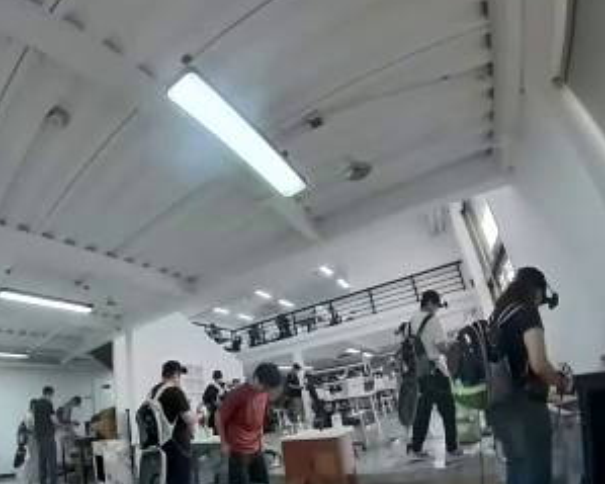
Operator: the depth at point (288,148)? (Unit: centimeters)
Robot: It's about 231.5 centimeters away.
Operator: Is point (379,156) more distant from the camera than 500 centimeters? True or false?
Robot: false
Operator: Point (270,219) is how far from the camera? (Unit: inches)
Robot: Close to 119.7 inches.
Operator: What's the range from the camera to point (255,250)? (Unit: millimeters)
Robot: 3460 millimeters, roughly.
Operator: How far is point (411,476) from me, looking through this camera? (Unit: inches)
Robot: Its depth is about 84.2 inches.
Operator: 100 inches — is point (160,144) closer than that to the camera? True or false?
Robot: true
